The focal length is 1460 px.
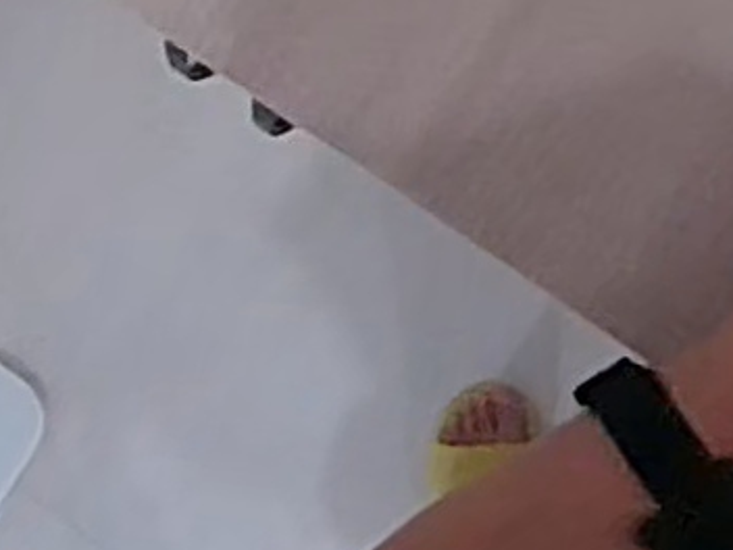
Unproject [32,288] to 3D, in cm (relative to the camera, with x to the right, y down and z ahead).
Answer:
(-35.0, 1.4, 151.1)

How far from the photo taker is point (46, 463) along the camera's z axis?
152.5 cm

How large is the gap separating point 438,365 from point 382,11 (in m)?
0.96

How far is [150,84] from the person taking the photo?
1.47 m

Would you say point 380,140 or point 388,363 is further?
point 388,363

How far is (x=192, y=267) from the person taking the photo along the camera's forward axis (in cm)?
149.5

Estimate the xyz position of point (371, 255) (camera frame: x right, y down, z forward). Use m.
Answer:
(0.004, -0.020, 1.477)

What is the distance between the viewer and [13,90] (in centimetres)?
146.4

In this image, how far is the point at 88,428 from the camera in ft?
4.99

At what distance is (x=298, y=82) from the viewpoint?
54.4cm

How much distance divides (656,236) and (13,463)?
110.2 cm

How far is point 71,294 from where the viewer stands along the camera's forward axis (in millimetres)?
1513

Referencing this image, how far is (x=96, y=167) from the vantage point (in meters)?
1.49

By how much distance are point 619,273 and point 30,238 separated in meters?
1.05

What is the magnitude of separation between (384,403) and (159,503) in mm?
260

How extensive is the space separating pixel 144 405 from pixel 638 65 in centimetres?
105.0

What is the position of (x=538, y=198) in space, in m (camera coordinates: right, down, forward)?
(0.063, -0.028, 0.549)

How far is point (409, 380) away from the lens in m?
1.49

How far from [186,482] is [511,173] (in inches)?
40.89
